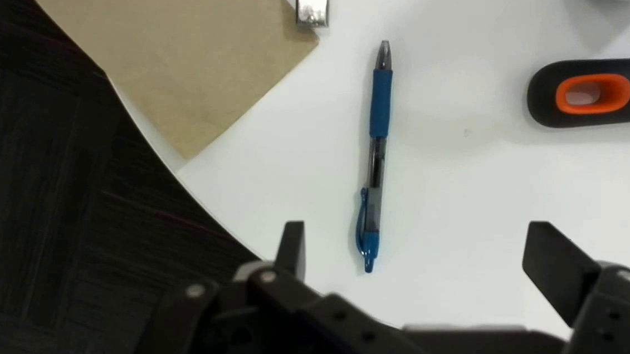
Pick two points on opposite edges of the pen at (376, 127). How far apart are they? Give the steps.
Actual size: about 13.9 cm
Edges: (364, 268), (384, 40)
Size in pixels = sqrt((384 - 364)^2 + (268 - 40)^2) = 229 px
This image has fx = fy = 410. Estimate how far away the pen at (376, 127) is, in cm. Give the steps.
Distance = focal length * actual size / size in pixels = 410 * 13.9 / 229 = 24.9 cm
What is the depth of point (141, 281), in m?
1.04
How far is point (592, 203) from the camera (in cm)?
26.5
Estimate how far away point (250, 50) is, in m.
0.23
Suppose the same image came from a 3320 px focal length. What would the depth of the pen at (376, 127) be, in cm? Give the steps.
Distance = focal length * actual size / size in pixels = 3320 * 13.9 / 229 = 201.5 cm
